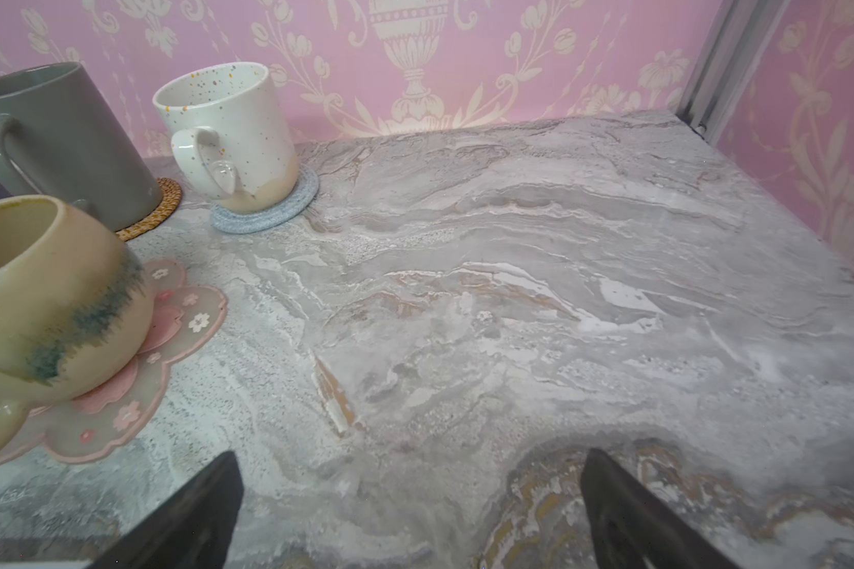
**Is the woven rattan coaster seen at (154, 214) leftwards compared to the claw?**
Yes

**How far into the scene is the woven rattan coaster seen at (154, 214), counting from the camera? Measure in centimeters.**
34 centimeters

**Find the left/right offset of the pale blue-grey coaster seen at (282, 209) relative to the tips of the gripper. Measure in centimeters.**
Left 11 centimeters

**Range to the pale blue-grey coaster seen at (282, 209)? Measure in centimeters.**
32 centimeters

